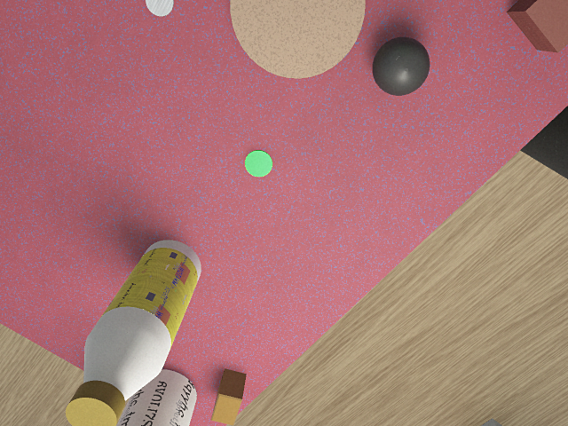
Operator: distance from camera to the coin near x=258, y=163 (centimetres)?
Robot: about 36.5 centimeters
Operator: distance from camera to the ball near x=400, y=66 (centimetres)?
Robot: about 29.4 centimeters
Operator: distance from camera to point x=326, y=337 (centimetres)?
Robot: about 129.3 centimeters
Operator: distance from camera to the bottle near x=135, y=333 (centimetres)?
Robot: about 28.9 centimeters
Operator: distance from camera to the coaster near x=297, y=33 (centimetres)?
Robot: about 32.1 centimeters
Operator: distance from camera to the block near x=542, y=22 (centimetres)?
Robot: about 28.8 centimeters
